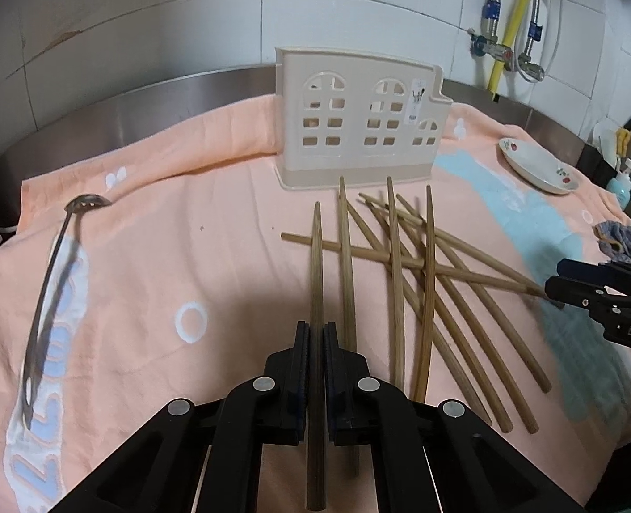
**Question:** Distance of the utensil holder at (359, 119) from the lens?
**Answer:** 23.4 cm.

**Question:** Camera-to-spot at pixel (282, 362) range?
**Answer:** 9.2 cm.

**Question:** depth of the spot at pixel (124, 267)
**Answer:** 18.8 cm.

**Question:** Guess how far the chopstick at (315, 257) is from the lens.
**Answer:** 20.5 cm.

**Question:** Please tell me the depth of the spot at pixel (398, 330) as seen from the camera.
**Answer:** 16.8 cm.

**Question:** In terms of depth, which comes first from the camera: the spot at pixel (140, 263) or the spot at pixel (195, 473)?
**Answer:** The spot at pixel (195, 473).

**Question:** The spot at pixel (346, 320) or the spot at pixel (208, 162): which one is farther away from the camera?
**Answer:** The spot at pixel (208, 162).

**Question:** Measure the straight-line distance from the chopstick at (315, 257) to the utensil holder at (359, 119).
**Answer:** 13.9 cm.

